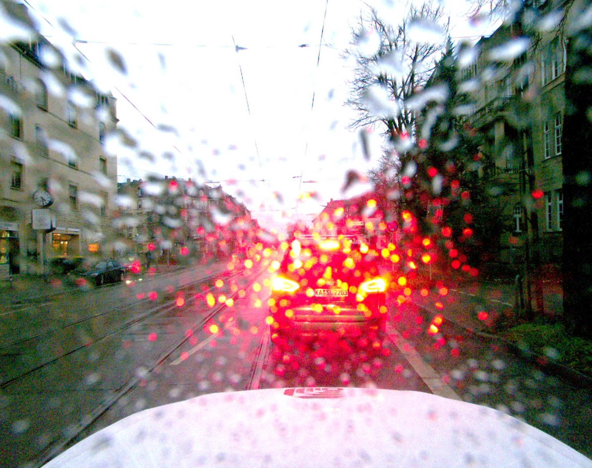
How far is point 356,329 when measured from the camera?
517 cm

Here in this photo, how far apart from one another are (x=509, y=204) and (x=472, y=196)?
225cm

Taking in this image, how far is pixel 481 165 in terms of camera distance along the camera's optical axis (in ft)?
76.9

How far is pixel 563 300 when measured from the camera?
5.47 metres

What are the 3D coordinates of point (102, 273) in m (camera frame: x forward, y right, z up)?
(21.41, -11.01, -2.29)

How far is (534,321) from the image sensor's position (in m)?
6.25

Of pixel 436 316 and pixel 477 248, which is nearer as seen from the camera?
pixel 436 316

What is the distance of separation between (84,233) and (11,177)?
33.1ft

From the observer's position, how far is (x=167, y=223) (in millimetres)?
57605

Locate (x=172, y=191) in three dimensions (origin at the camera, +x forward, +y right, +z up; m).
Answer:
(57.46, -18.81, 6.31)

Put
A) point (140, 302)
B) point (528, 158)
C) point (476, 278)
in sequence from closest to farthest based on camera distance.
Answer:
1. point (528, 158)
2. point (140, 302)
3. point (476, 278)

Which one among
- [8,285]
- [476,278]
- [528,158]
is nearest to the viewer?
[528,158]

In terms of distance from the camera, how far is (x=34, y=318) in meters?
9.53

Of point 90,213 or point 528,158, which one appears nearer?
point 528,158

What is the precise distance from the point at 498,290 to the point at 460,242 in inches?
191

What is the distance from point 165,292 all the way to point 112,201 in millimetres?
27659

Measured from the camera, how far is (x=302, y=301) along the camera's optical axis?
17.0 feet

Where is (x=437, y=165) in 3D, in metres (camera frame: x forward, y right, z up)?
(20.02, 7.86, 3.66)

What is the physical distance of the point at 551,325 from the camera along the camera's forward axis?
18.9ft

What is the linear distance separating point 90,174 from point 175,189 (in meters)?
23.8

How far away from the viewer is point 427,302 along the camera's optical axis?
34.9 feet

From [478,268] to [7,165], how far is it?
26.5 metres

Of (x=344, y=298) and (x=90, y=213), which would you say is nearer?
(x=344, y=298)
